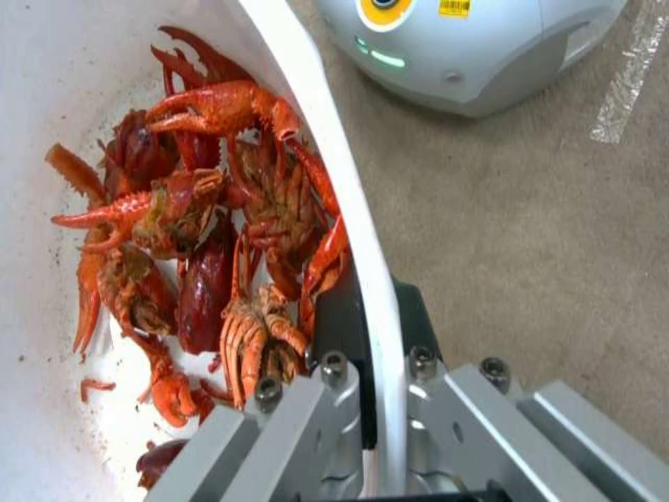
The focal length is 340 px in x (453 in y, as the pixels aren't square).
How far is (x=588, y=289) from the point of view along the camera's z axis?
61.1cm

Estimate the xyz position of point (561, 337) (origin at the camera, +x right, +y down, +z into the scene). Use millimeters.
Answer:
(422, 121, 628)

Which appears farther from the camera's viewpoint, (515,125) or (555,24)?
(515,125)

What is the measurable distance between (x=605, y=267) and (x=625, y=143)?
0.165 metres

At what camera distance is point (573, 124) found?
621mm

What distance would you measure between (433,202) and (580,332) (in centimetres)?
32.0

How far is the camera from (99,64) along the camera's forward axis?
0.178m

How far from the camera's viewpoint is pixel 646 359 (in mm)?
580

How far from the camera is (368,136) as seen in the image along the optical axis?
0.770 m

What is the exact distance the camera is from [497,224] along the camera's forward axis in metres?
0.670

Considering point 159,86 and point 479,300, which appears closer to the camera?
point 159,86

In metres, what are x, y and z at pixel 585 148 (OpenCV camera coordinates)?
(0.457, -0.140, 0.613)

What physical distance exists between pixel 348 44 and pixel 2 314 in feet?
1.763

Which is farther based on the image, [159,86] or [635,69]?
[635,69]

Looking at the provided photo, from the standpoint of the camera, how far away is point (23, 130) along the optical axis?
0.180 m

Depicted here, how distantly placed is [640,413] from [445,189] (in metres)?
0.444

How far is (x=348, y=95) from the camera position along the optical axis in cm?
78.9

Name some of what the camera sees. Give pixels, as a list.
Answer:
- shrimp (208, 230)
- container (327, 118)
